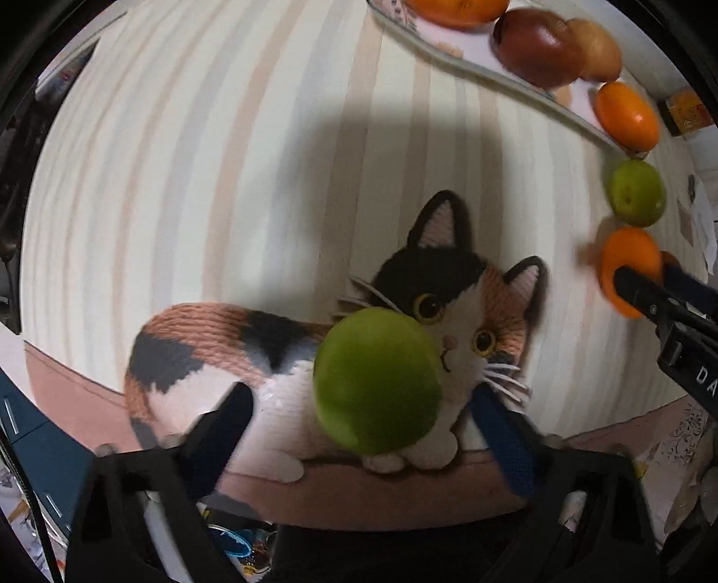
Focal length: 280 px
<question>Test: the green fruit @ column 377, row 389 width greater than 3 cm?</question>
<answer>Yep.</answer>
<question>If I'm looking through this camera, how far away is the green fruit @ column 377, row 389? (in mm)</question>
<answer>~95 mm.</answer>
